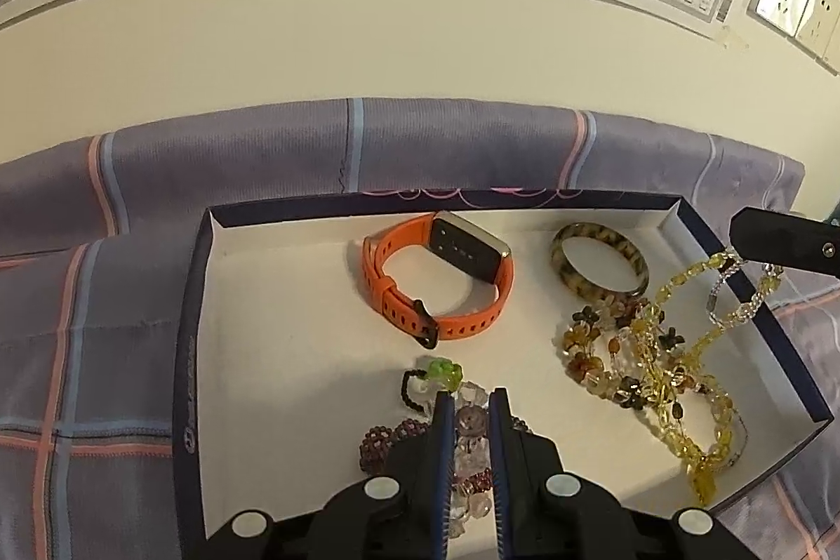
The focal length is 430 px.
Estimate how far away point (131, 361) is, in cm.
14.6
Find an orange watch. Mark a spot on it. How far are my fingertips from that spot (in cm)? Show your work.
Where the fingertips would meet: at (466, 406), depth ≈ 13.1 cm
Orange watch: at (450, 235), depth ≈ 21.1 cm
Forward = object depth - fingertip depth = 21.1 - 13.1 = 8.0 cm
Right of the fingertips ≈ -0.8 cm
Down from the fingertips ≈ -6.3 cm
Straight-line distance = √(forward² + right² + down²) = √(8.0² + (-0.8)² + (-6.3)²) = 10.2 cm
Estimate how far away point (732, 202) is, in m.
0.424
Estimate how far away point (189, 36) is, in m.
0.174
